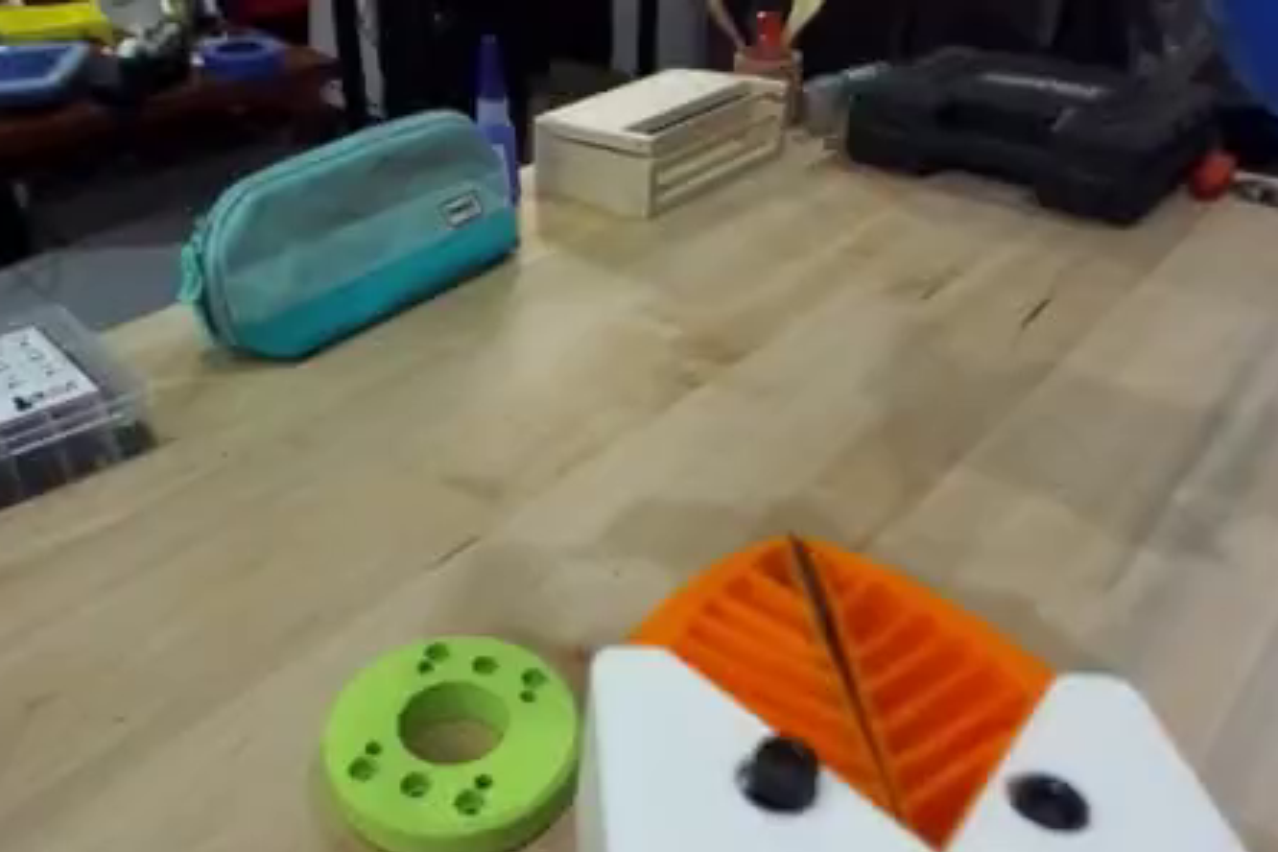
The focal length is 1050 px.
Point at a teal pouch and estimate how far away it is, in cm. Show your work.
Location: (366, 220)
Edge pixels: (304, 155), (382, 315)
Size in pixels = sqrt((382 - 304)^2 + (315 - 155)^2) = 178 px
Actual size ≈ 10.0 cm
Distance = focal length * actual size / size in pixels = 1050 * 10.0 / 178 = 59.0 cm
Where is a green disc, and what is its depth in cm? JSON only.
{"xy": [438, 810], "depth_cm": 33.3}
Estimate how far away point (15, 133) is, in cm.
130.2
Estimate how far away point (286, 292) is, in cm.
59.8
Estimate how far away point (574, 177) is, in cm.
79.7
